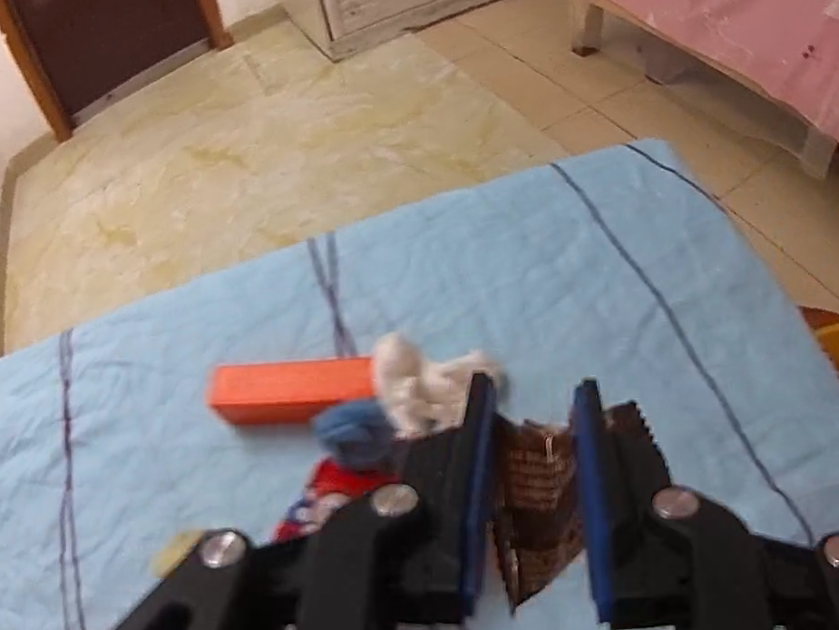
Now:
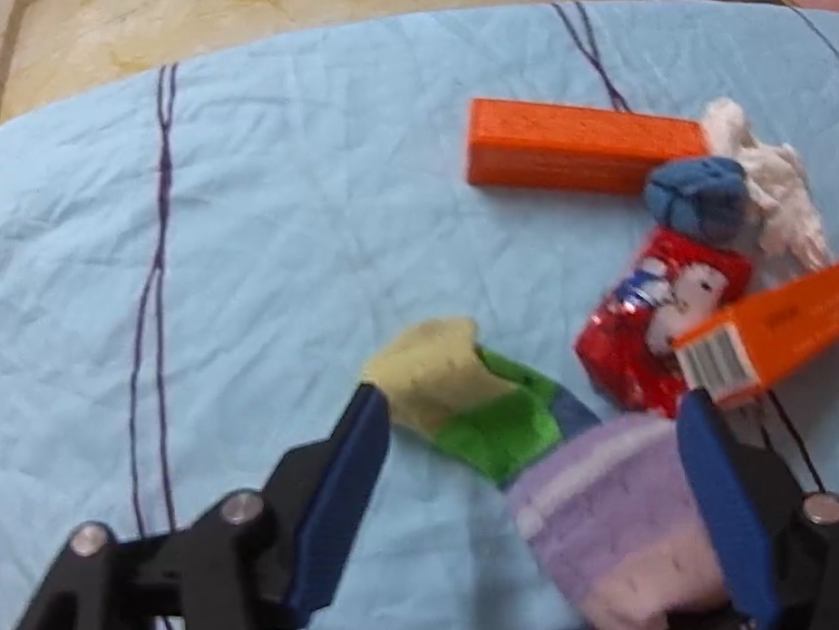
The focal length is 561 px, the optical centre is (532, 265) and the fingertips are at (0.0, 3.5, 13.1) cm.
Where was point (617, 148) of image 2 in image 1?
[302, 396]
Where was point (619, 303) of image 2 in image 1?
[286, 521]
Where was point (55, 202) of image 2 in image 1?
[10, 440]
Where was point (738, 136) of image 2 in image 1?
[395, 370]
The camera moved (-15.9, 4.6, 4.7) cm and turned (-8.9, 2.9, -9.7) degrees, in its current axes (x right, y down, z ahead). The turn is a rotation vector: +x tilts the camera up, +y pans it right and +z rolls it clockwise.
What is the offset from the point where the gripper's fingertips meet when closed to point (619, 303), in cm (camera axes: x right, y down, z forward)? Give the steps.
Same point in image 1: (286, 521)
Lens distortion: too large to triangulate
Depth ≈ 17.0 cm
Right of the camera = (x - centre x) * depth / focal length = (619 - 532) * 17.0 / 561 = 2.6 cm
Down from the camera = (y - centre y) * depth / focal length = (303 - 265) * 17.0 / 561 = 1.2 cm
From the fingertips = (right, down, depth) - fingertips = (2.6, 1.2, 17.0) - (0.0, 3.5, 13.1) = (2.6, -2.3, 3.9) cm
Would closing now pinch that exact spot? no
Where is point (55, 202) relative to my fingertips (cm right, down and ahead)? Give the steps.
Same point in image 1: (10, 440)
Lens distortion: too large to triangulate
Depth ≈ 18.0 cm
Right of the camera ≈ -21.2 cm
Down from the camera ≈ -2.8 cm
From the fingertips = (right, down, depth) - fingertips = (-21.2, -2.8, 18.0) - (0.0, 3.5, 13.1) = (-21.2, -6.3, 4.9) cm
Would closing now pinch that exact spot? no
